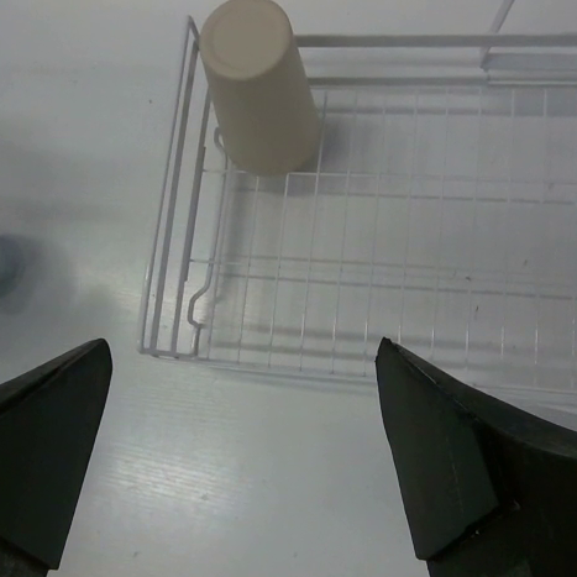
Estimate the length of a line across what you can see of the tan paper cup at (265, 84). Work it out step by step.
Actual size: about 6.9 cm
Edges: (212, 100), (304, 73)
Size in the image = sqrt((304 - 212)^2 + (100 - 73)^2) = 96 px
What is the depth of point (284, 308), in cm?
45.5
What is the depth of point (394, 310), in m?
0.440
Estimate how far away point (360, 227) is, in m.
0.455
